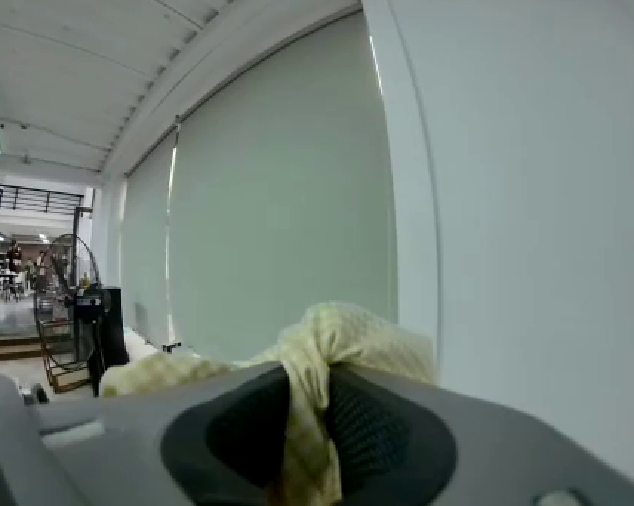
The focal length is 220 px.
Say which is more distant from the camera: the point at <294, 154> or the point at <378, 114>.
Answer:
the point at <294, 154>
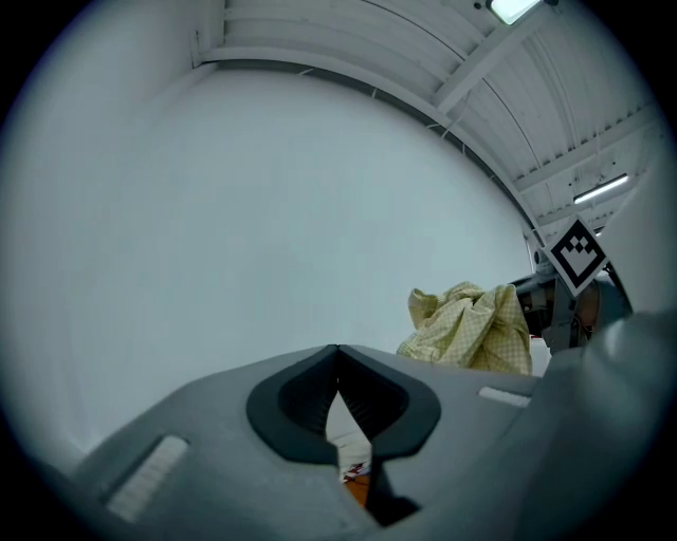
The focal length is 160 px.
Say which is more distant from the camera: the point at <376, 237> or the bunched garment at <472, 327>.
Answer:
the point at <376, 237>
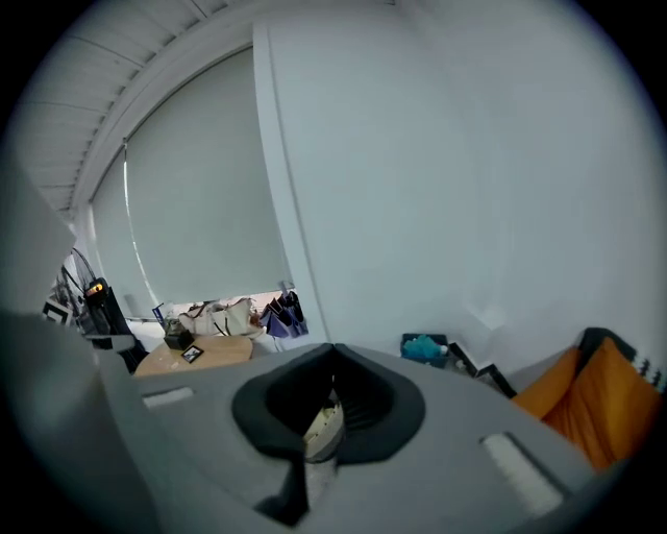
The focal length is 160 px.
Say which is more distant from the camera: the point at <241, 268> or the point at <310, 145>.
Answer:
the point at <241, 268>
